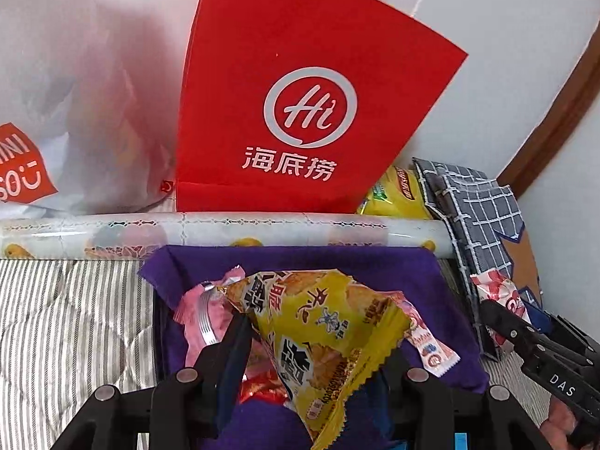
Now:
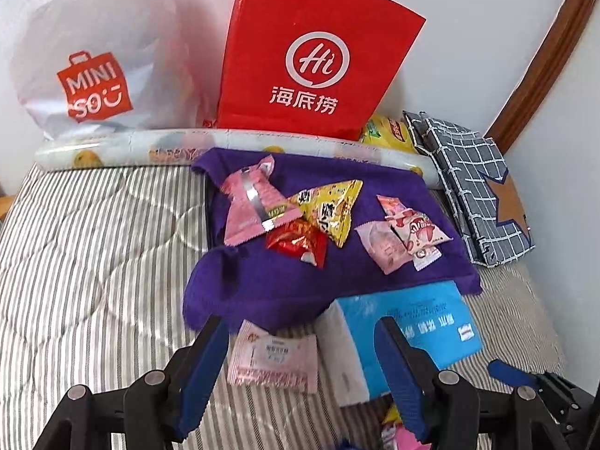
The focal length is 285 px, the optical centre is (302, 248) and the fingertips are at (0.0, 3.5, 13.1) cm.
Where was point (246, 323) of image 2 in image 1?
out of view
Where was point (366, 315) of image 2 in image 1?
out of view
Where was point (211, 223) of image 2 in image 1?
[166, 356]
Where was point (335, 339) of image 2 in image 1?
out of view
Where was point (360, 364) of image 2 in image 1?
out of view
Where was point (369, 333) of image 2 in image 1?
out of view
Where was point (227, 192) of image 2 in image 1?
[183, 321]
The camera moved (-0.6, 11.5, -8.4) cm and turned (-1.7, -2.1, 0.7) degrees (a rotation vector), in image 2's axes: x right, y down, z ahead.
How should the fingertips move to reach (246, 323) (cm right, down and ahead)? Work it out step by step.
In image 1: out of view, so can't triangulate
Depth by eye ≈ 22.9 cm
Right of the camera ≈ -4.7 cm
Down from the camera ≈ 6.2 cm
Offset = (right, down, depth) - fingertips = (-4.7, 6.2, 22.9) - (0.0, 3.5, 13.1) = (-4.7, 2.7, 9.8) cm
If I closed now, would that point be between the fingertips? no
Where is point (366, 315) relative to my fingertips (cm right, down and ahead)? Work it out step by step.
In image 1: out of view, so can't triangulate
Depth by eye ≈ 22.3 cm
Right of the camera ≈ 5.2 cm
Down from the camera ≈ 5.4 cm
Offset = (right, down, depth) - fingertips = (5.2, 5.4, 22.3) - (0.0, 3.5, 13.1) = (5.2, 1.9, 9.2) cm
If I closed now, would that point be between the fingertips? no
